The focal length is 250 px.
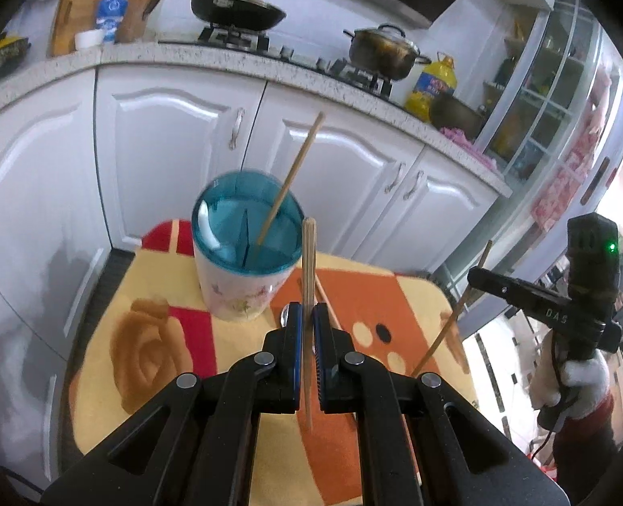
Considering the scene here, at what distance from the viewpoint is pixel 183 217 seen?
678 millimetres

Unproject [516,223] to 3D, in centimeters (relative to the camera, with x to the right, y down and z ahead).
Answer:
(83.7, -11.9, 75.2)

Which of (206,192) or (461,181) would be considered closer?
(206,192)

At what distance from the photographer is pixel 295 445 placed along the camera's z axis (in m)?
0.207

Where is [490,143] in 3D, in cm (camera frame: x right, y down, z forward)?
(80.8, -48.9, 82.7)

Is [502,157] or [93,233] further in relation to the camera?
[502,157]

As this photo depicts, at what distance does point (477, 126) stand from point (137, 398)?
114.0 cm

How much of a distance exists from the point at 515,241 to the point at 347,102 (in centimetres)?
98.6

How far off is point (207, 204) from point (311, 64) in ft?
1.662

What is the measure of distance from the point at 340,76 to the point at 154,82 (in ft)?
1.904

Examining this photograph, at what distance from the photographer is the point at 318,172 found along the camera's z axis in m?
0.627

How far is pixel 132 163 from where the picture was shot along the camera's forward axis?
51.5 cm

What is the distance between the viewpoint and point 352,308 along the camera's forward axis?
14.74 inches

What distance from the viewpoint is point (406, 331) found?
381 mm

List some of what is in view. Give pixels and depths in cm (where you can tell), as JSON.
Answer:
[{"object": "small counter", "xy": [154, 280], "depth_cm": 27.9}, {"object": "pale chopstick", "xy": [308, 279]}, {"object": "teal-rimmed utensil holder", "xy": [245, 270], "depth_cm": 20.7}]

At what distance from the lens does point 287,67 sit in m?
0.402

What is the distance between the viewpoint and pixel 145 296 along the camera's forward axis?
0.848 feet

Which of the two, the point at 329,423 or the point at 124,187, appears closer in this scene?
the point at 329,423
